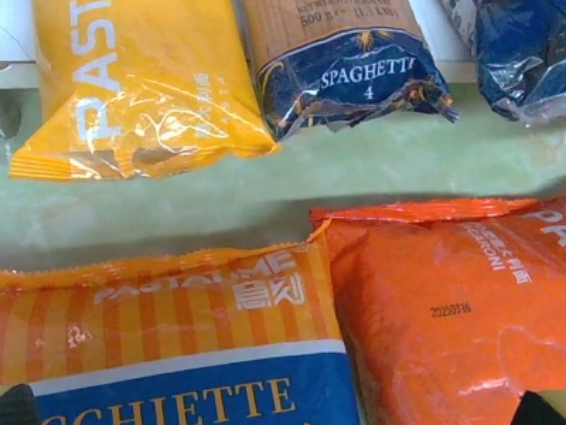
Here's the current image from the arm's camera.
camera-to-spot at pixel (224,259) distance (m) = 0.225
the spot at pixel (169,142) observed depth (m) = 0.191
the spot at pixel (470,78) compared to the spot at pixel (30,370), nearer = spot at pixel (30,370)
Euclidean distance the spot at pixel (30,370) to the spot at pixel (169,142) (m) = 0.088
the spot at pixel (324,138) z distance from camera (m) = 0.311
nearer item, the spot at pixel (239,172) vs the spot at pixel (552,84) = spot at pixel (552,84)
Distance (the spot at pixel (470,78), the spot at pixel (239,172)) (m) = 0.125
